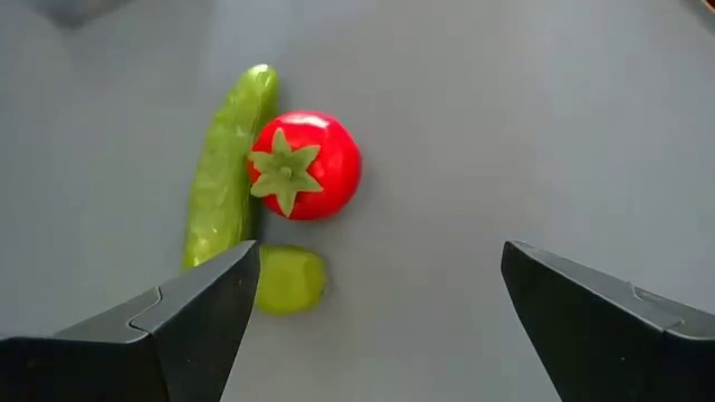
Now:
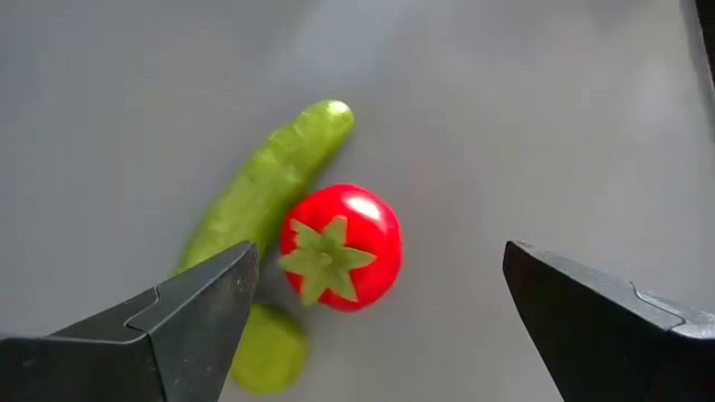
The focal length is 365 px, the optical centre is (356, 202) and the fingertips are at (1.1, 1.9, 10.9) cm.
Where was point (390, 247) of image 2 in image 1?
[333, 136]
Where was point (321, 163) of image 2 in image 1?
[263, 115]
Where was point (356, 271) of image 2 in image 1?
[312, 166]
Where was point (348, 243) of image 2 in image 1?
[294, 148]
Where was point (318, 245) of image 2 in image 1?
[274, 162]
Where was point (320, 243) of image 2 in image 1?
[274, 161]
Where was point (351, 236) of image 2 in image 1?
[294, 141]
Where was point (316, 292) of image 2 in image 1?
[290, 201]
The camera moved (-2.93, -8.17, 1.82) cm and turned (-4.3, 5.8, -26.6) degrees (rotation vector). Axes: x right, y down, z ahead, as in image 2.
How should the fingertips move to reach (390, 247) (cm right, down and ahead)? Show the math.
In image 1: (333, 136)
Lens distortion: small
Without the rotation = (333, 136) rotated by (4.3, -5.8, 26.6) degrees = (335, 96)
Parallax in y = 96 - 247 = -151 px
Pixels from centre = 96 - 202 = -106 px
Depth = (focal length * move down - pixels from centre * move ahead) / parallax = (365 * (-8.17) - (-106) * 1.82) / (-151) = (-2982.05 - (-192.92)) / (-151) = -2789.13 / (-151) = 18.5 cm
Right of the camera = (x - centre x) * depth / focal length = (390 - 356) * 18.5 / 365 = 1.7 cm
Down from the camera = (y - centre y) * depth / focal length = (247 - 202) * 18.5 / 365 = 2.3 cm
Offset = (right, down, depth) - fingertips = (1.7, 2.3, 18.5) - (1.1, 1.9, 10.9) = (0.6, 0.4, 7.6) cm
If I closed now, would that point be between the fingertips? no
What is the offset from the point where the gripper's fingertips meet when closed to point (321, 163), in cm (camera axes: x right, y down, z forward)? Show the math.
In image 1: (263, 115)
Lens distortion: small
Without the rotation = (263, 115) rotated by (4.3, -5.8, 26.6) degrees = (279, 41)
Parallax in y = 41 - 163 = -122 px
Pixels from centre = 41 - 202 = -161 px
Depth = (focal length * move down - pixels from centre * move ahead) / parallax = (365 * (-8.17) - (-161) * 1.82) / (-122) = (-2982.05 - (-293.02)) / (-122) = -2689.03 / (-122) = 22.0 cm
Right of the camera = (x - centre x) * depth / focal length = (321 - 356) * 22.0 / 365 = -2.1 cm
Down from the camera = (y - centre y) * depth / focal length = (163 - 202) * 22.0 / 365 = -2.4 cm
Offset = (right, down, depth) - fingertips = (-2.1, -2.4, 22.0) - (1.1, 1.9, 10.9) = (-3.2, -4.3, 11.1) cm
If I closed now, would that point be between the fingertips? no
